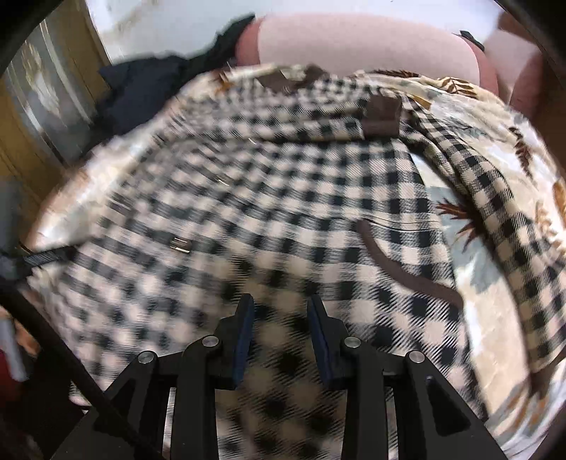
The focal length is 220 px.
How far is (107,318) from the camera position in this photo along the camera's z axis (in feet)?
0.46

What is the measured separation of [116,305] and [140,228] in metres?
0.08

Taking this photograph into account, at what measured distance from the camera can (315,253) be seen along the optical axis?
13.8 centimetres

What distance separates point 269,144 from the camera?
22.6 centimetres

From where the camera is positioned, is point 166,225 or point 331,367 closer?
point 331,367

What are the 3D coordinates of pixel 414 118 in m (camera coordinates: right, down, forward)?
(0.180, -0.167, 0.212)

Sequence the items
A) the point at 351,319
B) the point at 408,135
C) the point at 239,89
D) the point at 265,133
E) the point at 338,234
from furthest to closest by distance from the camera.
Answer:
the point at 239,89, the point at 265,133, the point at 408,135, the point at 338,234, the point at 351,319

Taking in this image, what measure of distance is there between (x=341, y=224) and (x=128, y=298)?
0.18 metres

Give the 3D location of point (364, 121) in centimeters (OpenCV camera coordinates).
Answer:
(9.1, -13.0, 19.3)

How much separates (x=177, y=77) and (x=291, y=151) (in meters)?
0.52

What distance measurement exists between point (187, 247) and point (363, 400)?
0.16 metres

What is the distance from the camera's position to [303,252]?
14.2 cm

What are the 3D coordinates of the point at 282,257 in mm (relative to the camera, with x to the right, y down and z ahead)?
(3, 9, 143)

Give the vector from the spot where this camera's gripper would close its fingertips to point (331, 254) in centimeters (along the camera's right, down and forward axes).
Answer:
(3.2, -3.0, 0.5)

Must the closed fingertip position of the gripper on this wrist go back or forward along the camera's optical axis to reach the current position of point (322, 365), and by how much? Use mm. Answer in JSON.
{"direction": "back", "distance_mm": 58}

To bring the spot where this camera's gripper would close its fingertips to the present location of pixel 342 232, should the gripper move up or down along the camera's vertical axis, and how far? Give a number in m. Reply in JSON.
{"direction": "up", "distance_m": 0.044}

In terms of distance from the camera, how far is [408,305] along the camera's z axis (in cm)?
9.9

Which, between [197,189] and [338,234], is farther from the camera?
[197,189]

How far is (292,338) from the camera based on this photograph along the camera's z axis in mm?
113

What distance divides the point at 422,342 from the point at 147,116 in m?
0.64

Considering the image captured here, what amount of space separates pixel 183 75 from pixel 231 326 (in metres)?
0.67

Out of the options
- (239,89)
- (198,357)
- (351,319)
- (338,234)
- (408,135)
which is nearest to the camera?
(198,357)

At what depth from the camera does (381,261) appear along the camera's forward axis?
0.401 feet

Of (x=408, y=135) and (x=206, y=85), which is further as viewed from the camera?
(x=206, y=85)

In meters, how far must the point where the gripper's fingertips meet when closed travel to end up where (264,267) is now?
0.03

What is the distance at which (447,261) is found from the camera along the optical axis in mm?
108

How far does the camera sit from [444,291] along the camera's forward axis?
9.6 cm
